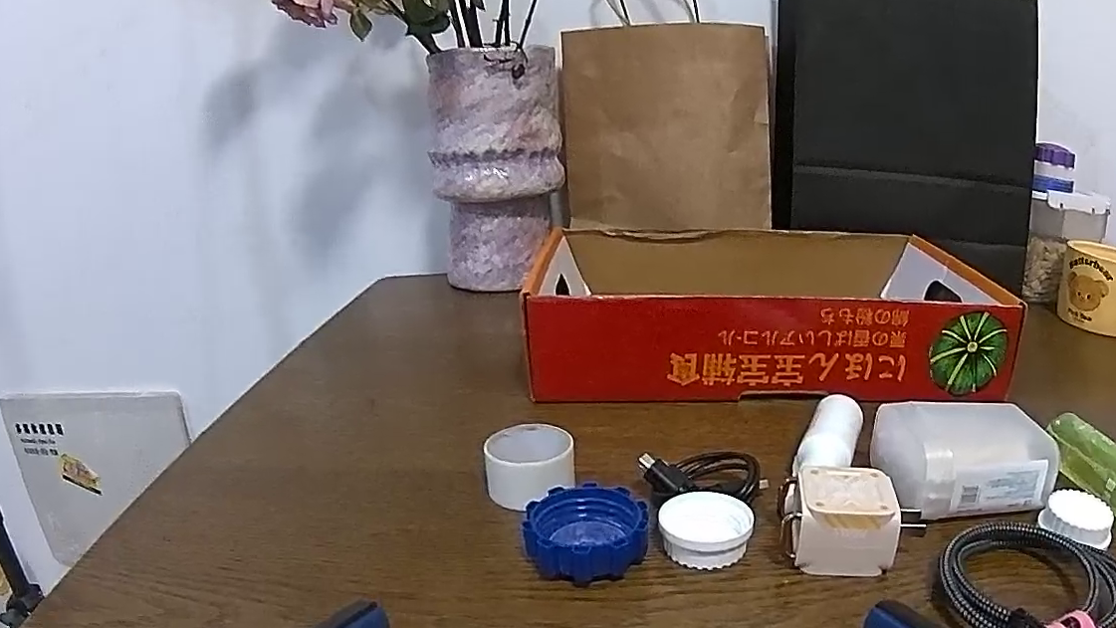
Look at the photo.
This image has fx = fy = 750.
(1) To shift a zoomed-in viewing window from the white tube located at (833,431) over to the white cap located at (1082,517), would the window move left or right?
Solution: Right
(2) Suppose each object is pasted where the other one was. Is the white cap located at (1082,517) now to the left or right of the blue cap located at (584,534)?
Solution: Left
(3) Tapping the white tube on its right side as the camera sees it: will that move the white tube away from the blue cap located at (584,534)?
Solution: No
(4) If the items were listed from top to bottom as they appear in the image, would the white tube come before the blue cap located at (584,534)?
Solution: Yes
